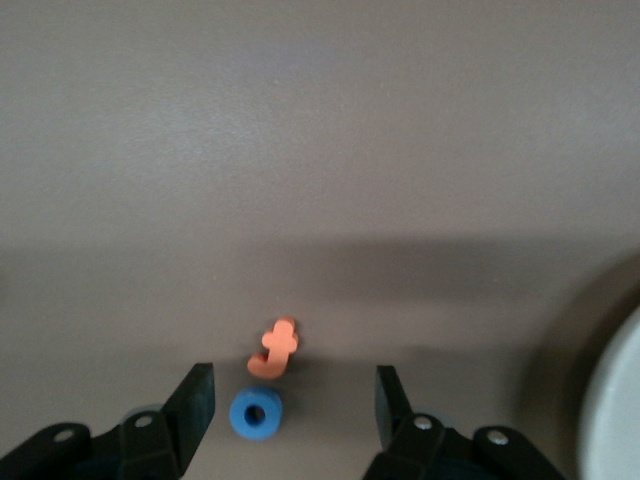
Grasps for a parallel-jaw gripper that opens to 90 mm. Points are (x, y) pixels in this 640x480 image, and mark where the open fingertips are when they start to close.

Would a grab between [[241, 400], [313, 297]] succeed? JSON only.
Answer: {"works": false, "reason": "blocked"}

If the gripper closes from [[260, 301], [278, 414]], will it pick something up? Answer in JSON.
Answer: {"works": false, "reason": "slips"}

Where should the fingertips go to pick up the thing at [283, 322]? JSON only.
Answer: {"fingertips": [[243, 326], [312, 367]]}

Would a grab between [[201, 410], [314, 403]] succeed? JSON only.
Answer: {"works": true}

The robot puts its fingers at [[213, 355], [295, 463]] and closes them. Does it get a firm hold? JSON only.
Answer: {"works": true}

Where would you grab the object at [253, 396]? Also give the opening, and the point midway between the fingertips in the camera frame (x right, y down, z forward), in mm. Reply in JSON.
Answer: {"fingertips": [[212, 393], [302, 425]], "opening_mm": 48, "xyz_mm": [-33, 85, 194]}

